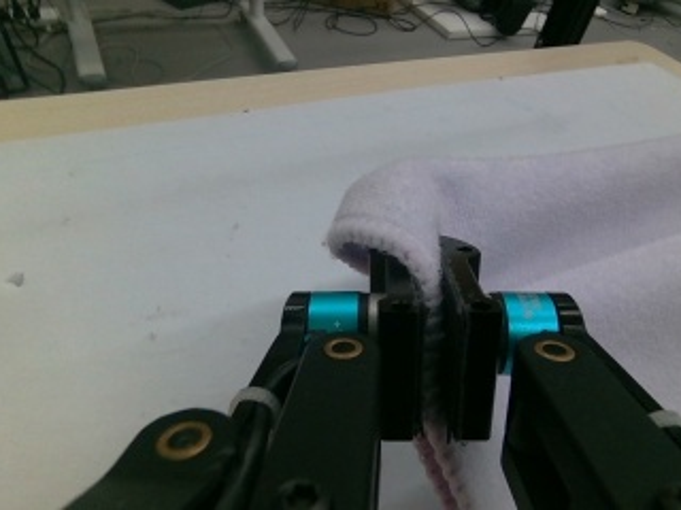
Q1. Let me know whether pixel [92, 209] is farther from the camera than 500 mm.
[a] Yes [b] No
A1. [b] No

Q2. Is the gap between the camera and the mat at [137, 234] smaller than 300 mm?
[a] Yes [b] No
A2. [a] Yes

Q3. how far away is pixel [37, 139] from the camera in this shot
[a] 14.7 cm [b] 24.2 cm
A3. [b] 24.2 cm

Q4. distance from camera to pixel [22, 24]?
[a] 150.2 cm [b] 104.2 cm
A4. [a] 150.2 cm

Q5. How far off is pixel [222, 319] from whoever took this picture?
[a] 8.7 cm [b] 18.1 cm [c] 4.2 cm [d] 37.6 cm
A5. [b] 18.1 cm

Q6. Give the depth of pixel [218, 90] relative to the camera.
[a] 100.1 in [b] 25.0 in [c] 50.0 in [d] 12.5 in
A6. [d] 12.5 in

